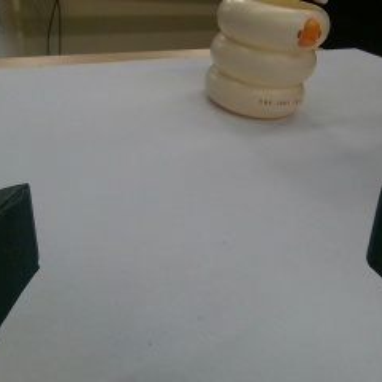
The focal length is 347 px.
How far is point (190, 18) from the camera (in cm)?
159.2
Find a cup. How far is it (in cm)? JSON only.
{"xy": [264, 67], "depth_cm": 30.8}
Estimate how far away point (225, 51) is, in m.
0.321
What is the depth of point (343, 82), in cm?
47.9
